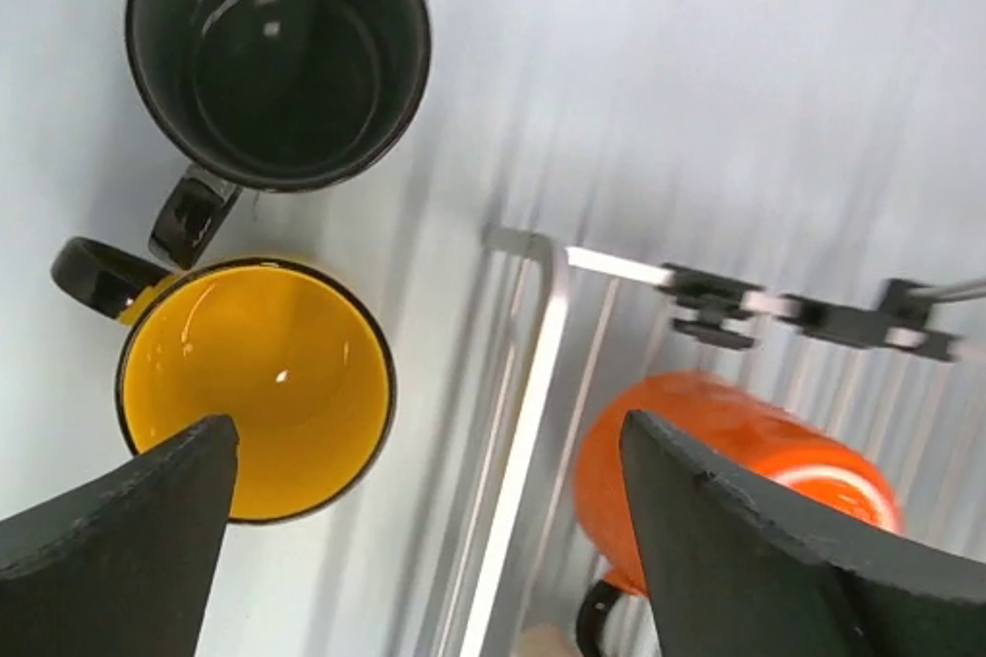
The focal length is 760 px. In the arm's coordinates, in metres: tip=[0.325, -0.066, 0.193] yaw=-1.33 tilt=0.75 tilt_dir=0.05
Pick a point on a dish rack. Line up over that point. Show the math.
Dish rack: pixel (942, 408)
Where the gripper would land: (379, 349)
Error right in the image ≈ 0.298 m
Error up in the image ≈ -0.056 m
Image right, in the arm's axes = (cos(yaw), sin(yaw)) = (cos(-1.33), sin(-1.33)) = (0.238, -0.971)
Image up, in the arm's axes = (-sin(yaw), cos(yaw)) = (0.971, 0.238)
Move = error right × image right + error up × image up = 0.298 × (0.238, -0.971) + (-0.056) × (0.971, 0.238) = (0.017, -0.303) m
Goal = tip + move = (0.325, -0.066) + (0.017, -0.303) = (0.342, -0.369) m
Distance to move = √(0.017² + (-0.303)²) = 0.303 m
Lined up already (within 0.02 m)? 0.303 ≥ 0.02, so no
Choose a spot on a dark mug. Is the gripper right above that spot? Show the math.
Dark mug: pixel (277, 22)
Where the gripper would land: (379, 349)
Error right in the image ≈ -0.031 m
Error up in the image ≈ 0.119 m
Image right, in the arm's axes = (cos(yaw), sin(yaw)) = (cos(-1.33), sin(-1.33)) = (0.238, -0.971)
Image up, in the arm's axes = (-sin(yaw), cos(yaw)) = (0.971, 0.238)
Move = error right × image right + error up × image up = -0.031 × (0.238, -0.971) + 0.119 × (0.971, 0.238) = (0.108, 0.058) m
Goal = tip + move = (0.325, -0.066) + (0.108, 0.058) = (0.433, -0.008) m
Distance to move = √(0.108² + 0.058²) = 0.123 m
Lined up (within 0.02 m)? 0.123 ≥ 0.02, so no
